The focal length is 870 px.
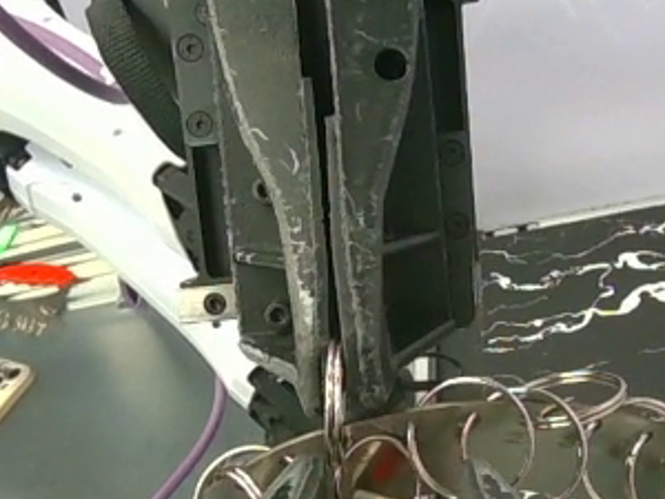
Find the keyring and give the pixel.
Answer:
(630, 462)

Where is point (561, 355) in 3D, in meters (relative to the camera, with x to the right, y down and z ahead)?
(0.170, 0.079, 0.629)

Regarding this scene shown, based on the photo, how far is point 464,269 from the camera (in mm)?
213

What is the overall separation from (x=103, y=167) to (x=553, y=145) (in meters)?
0.456

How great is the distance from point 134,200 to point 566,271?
1.261 feet

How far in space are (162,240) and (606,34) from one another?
0.407 m

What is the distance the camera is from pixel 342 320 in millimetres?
168

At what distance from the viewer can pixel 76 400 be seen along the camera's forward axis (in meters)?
0.776

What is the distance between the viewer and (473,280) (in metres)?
0.214

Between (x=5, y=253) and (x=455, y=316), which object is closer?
(x=455, y=316)

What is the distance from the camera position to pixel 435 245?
207 millimetres

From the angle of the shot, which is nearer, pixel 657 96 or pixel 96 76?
pixel 96 76

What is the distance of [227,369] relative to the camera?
19.97 inches

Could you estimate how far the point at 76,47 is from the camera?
0.445 metres

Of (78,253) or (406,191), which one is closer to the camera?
(406,191)

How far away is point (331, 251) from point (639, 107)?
630mm

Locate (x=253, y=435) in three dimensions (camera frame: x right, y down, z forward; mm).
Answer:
(-61, 145, 671)

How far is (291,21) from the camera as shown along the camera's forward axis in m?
0.191
